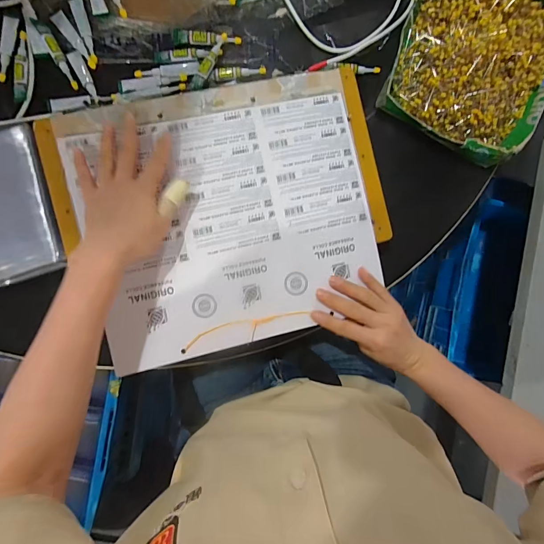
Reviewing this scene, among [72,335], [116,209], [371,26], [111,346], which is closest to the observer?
[72,335]

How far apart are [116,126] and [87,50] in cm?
12.3

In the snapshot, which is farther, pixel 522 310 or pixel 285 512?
pixel 522 310

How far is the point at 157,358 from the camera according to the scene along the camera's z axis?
0.390 meters

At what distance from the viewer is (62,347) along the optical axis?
0.977 ft

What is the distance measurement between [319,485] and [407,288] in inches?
32.87

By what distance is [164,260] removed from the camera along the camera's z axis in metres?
0.394

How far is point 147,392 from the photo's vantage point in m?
0.695

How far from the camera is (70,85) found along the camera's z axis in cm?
41.2

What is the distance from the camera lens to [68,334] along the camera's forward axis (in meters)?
0.301

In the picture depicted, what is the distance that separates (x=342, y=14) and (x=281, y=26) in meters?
0.084

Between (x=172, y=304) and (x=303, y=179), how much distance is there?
210 millimetres

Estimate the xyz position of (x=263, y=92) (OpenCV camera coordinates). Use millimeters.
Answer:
(-9, -213, 400)

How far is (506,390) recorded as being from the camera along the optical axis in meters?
0.461

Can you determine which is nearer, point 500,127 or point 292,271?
point 292,271

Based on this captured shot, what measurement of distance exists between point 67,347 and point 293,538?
22.8 centimetres

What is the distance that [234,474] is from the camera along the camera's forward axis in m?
0.234

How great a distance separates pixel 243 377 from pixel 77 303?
26.0 cm

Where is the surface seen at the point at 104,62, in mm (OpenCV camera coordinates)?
(-199, -251, 412)

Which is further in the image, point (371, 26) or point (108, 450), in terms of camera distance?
point (108, 450)

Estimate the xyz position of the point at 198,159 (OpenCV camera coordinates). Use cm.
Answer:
(-8.4, -13.0, 39.5)

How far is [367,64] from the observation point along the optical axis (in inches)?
17.34

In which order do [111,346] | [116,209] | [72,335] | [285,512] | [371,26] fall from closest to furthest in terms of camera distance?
[285,512], [72,335], [116,209], [111,346], [371,26]
